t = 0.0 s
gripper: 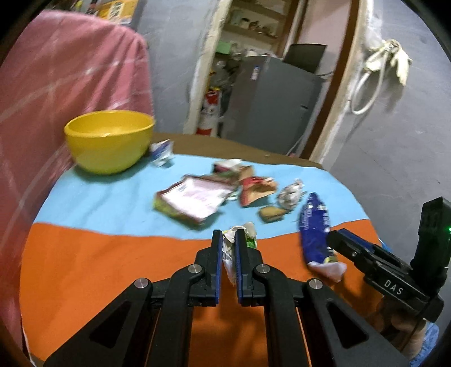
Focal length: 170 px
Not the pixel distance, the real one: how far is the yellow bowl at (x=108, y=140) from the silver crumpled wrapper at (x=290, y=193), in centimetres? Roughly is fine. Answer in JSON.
{"answer_cm": 24}
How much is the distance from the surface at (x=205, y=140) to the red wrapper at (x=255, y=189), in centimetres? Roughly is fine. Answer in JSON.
{"answer_cm": 16}
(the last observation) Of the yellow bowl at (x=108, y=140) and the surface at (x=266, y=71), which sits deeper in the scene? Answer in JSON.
{"answer": "surface at (x=266, y=71)"}
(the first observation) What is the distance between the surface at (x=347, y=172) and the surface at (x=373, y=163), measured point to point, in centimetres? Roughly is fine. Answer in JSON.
{"answer_cm": 19}
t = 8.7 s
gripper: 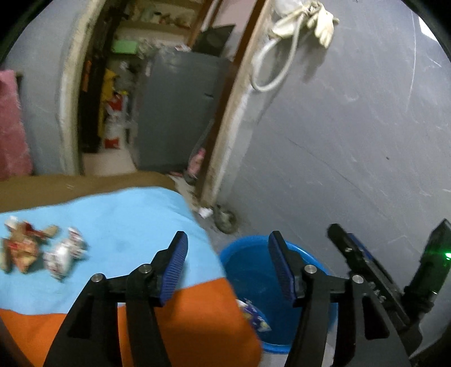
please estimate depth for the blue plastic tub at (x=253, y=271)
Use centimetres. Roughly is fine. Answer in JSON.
{"answer_cm": 41}
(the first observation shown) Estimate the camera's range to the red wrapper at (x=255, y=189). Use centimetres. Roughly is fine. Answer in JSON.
{"answer_cm": 22}
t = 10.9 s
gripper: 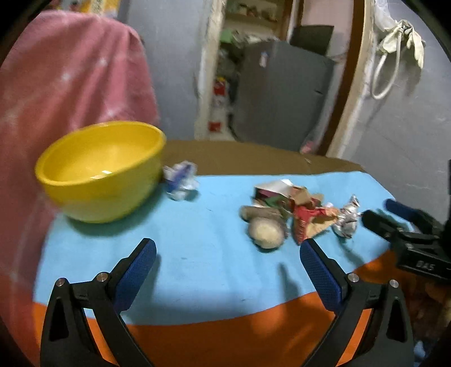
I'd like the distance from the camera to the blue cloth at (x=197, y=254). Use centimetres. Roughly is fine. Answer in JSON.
{"answer_cm": 13}
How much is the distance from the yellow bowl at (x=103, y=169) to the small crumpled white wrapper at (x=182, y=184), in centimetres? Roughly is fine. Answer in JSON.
{"answer_cm": 12}
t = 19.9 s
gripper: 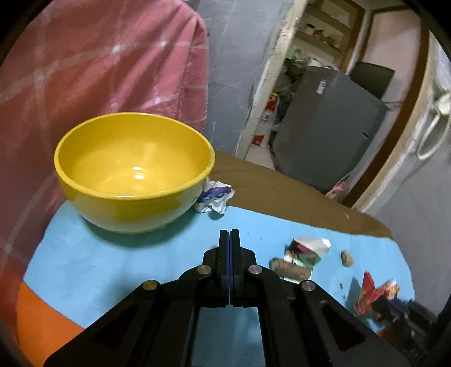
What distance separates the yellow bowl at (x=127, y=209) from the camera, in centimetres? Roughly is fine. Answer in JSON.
{"answer_cm": 8}
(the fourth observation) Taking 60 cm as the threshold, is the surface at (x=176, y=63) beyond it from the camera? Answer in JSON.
{"answer": false}
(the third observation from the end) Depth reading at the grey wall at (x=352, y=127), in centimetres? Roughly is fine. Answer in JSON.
{"answer_cm": 43}
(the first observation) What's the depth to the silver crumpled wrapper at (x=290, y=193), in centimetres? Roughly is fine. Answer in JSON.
{"answer_cm": 23}
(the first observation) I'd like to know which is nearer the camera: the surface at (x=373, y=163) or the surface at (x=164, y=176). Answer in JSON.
{"answer": "surface at (x=164, y=176)"}
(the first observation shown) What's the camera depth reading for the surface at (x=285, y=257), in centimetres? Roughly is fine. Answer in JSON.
{"answer_cm": 16}
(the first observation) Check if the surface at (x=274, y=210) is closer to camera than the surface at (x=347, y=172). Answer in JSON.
{"answer": true}
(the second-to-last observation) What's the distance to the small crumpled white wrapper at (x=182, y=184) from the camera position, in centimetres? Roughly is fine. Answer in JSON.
{"answer_cm": 16}
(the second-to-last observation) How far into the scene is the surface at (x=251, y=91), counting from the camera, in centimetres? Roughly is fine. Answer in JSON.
{"answer_cm": 102}
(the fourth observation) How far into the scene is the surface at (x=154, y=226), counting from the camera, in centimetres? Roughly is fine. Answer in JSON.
{"answer_cm": 11}
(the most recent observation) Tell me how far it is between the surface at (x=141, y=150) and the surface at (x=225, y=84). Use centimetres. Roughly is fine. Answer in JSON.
{"answer_cm": 42}
